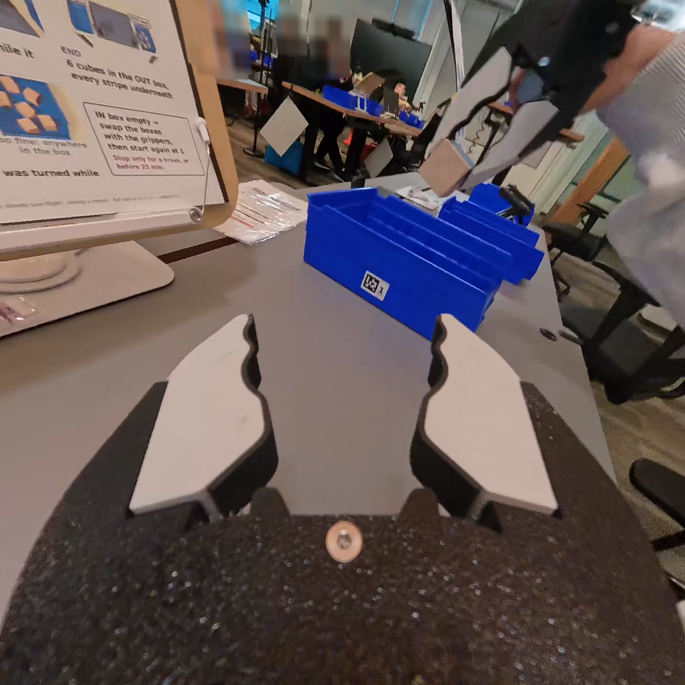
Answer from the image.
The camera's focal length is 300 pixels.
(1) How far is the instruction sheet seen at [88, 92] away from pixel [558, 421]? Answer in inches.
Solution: roughly 13.4 inches
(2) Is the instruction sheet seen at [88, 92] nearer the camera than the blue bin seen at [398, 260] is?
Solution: yes
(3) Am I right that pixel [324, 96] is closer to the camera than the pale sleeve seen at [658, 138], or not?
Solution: no
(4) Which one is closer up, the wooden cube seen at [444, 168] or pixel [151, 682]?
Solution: pixel [151, 682]
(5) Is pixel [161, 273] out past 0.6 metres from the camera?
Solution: no
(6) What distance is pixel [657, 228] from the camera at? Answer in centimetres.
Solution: roughly 29.4 centimetres
